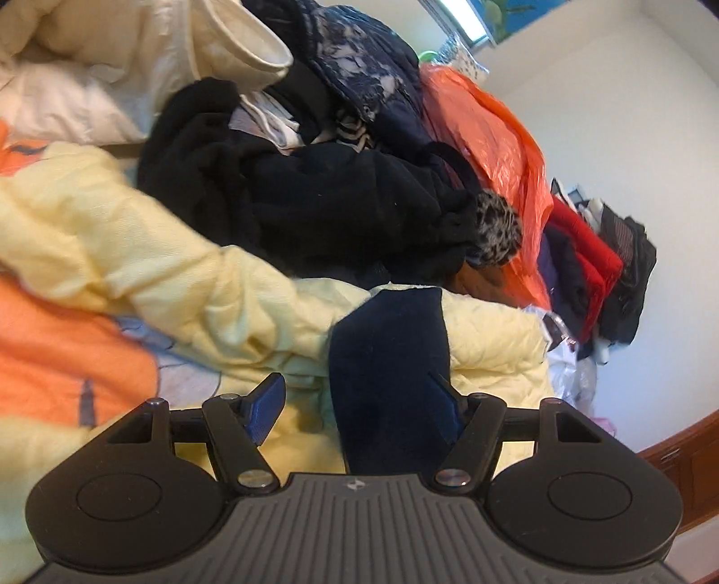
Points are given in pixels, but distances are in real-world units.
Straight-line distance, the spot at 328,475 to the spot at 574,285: 142.1 centimetres.
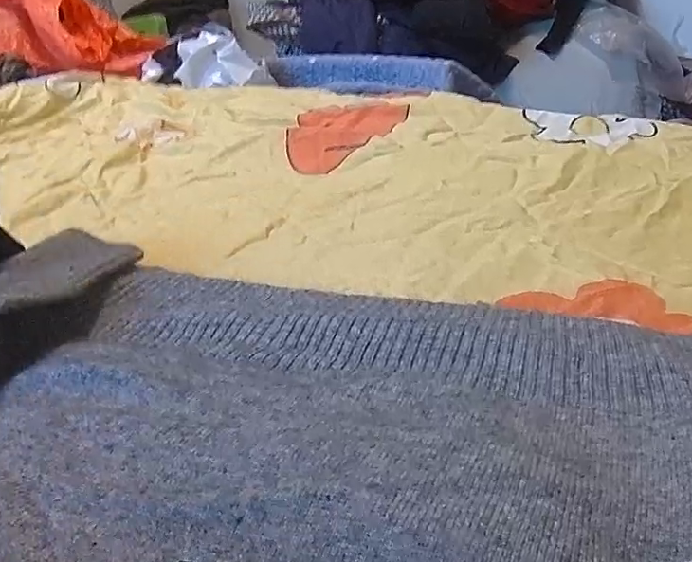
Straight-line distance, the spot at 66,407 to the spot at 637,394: 18.2 centimetres.
